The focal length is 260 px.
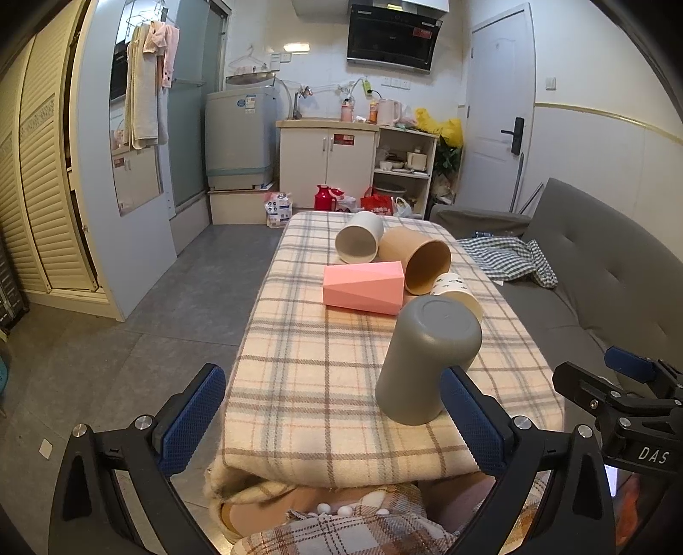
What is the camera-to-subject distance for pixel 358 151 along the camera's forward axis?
170.5 centimetres

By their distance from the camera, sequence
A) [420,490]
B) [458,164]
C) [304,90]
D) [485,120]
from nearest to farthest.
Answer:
[420,490] → [485,120] → [304,90] → [458,164]

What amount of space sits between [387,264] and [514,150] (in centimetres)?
155.6

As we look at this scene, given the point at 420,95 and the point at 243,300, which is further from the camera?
the point at 420,95

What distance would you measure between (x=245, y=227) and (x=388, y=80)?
5.744ft

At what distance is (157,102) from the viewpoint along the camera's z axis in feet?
2.61

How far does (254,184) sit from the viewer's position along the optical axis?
1752 millimetres

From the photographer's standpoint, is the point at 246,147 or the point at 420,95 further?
the point at 420,95

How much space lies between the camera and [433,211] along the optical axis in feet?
3.56

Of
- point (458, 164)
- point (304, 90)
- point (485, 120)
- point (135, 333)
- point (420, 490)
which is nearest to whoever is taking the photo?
point (420, 490)

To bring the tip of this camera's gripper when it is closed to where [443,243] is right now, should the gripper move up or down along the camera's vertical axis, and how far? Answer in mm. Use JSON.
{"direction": "up", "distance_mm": 104}

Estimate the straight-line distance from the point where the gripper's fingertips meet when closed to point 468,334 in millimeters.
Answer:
103

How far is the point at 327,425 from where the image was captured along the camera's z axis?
0.20 meters

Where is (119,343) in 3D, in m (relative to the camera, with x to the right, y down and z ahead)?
(-0.906, 0.215, 0.830)

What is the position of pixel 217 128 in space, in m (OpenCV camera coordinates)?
(-0.820, -1.174, 1.480)

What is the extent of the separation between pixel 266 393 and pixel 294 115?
222.9 centimetres

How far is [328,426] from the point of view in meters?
0.20

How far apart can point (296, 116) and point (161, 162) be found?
47.58 inches

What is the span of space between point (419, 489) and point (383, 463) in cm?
6.0

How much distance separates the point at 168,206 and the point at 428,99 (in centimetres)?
220.5

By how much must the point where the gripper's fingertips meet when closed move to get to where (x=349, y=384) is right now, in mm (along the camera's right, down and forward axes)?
(17, 53, 111)

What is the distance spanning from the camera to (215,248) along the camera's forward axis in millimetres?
1569

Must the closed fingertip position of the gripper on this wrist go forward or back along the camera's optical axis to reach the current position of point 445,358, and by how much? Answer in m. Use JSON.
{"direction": "forward", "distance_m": 0.029}

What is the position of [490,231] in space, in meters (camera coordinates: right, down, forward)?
(0.756, -0.291, 1.064)

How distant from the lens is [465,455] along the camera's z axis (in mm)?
173

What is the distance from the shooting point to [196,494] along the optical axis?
456 mm
